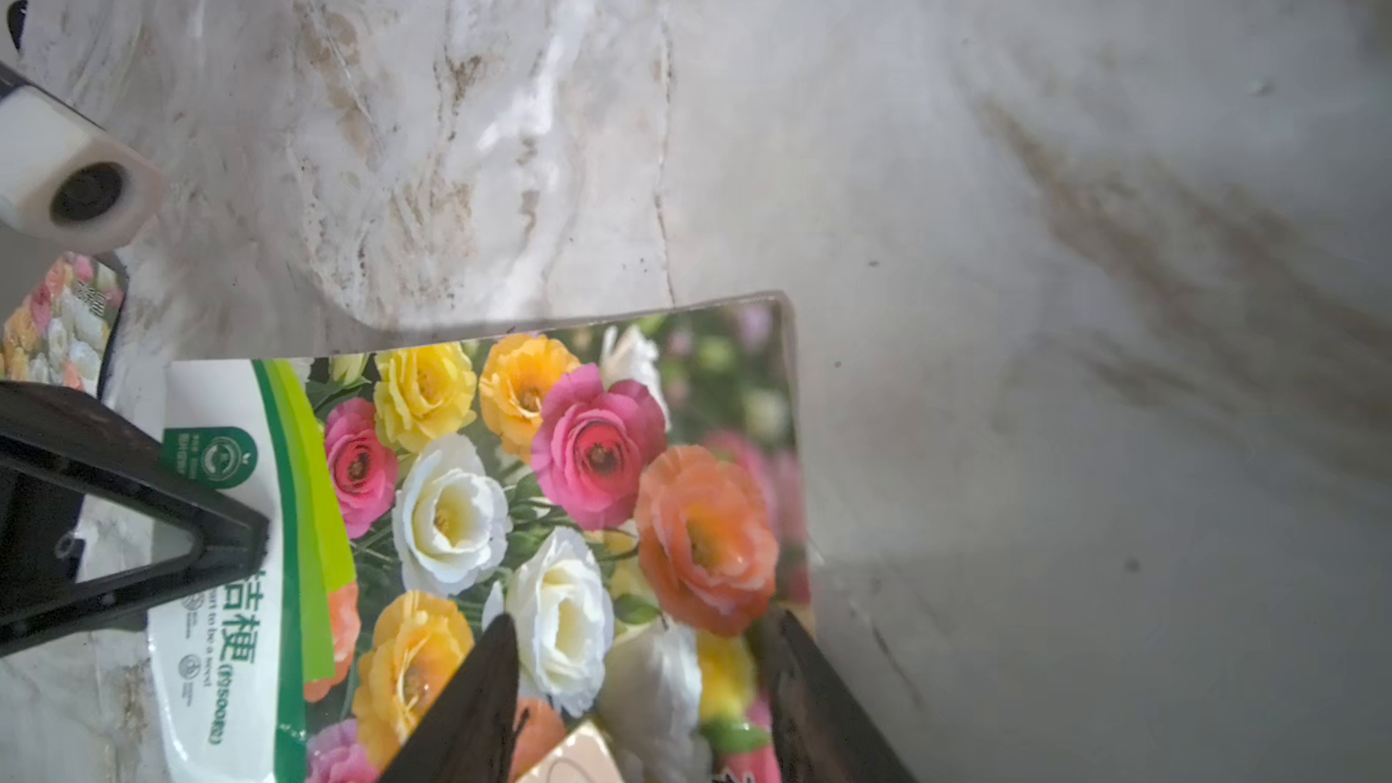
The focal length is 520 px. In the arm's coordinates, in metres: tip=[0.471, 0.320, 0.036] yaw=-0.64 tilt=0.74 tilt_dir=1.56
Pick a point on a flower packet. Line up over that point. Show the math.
Flower packet: at (554, 464)
Going straight down, the gripper lands at: (667, 623)
Gap right in the picture ≈ -0.027 m
Gap up in the picture ≈ 0.027 m
Picture right, in the arm's axes = (cos(yaw), sin(yaw)) = (cos(-0.64), sin(-0.64)) = (0.802, -0.597)
Picture up, in the arm's axes = (-sin(yaw), cos(yaw)) = (0.597, 0.802)
Move = gap right × picture right + gap up × picture up = -0.027 × (0.802, -0.597) + 0.027 × (0.597, 0.802) = (-0.006, 0.038) m
Goal = tip + move = (0.471, 0.320) + (-0.006, 0.038) = (0.465, 0.358) m
Length of the move = √((-0.006)² + 0.038²) = 0.038 m
Lined up before the move (within 0.02 m)? 0.038 ≥ 0.02, so no
